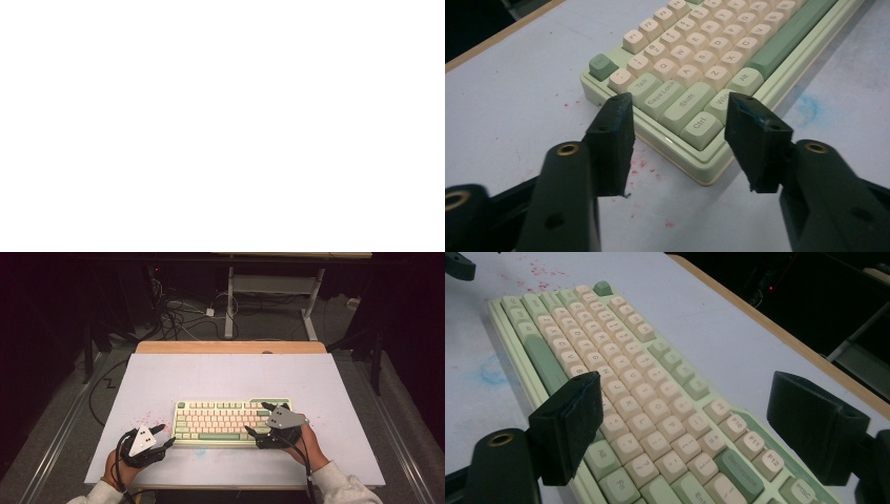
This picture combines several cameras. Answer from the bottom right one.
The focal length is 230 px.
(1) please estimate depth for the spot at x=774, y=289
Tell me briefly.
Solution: Approximately 1.755 m.
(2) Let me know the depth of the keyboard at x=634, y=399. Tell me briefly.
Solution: 0.186 m, roughly.
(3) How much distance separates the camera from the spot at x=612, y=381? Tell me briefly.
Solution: Approximately 0.195 m.
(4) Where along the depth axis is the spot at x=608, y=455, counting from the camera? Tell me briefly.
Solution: 0.150 m, roughly.
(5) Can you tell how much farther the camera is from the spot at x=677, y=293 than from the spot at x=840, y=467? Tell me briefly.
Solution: Estimated 0.348 m.
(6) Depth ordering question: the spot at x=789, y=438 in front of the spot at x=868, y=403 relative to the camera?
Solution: yes
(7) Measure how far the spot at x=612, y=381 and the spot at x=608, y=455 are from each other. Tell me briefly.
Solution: Somewhere around 0.066 m.
